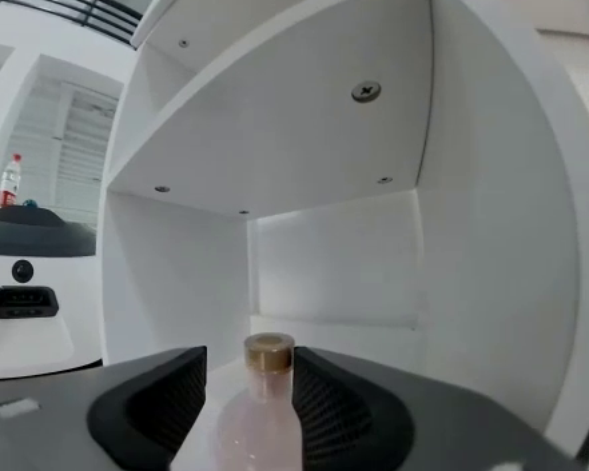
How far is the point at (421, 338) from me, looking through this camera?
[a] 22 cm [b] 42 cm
a
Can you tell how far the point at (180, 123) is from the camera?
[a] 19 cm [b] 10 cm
b
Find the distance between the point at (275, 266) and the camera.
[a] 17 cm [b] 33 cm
b
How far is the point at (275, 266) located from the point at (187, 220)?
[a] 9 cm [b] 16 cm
b
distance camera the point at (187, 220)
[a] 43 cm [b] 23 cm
b
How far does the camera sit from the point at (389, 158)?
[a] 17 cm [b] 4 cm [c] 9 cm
a
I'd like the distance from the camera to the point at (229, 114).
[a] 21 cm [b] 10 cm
b
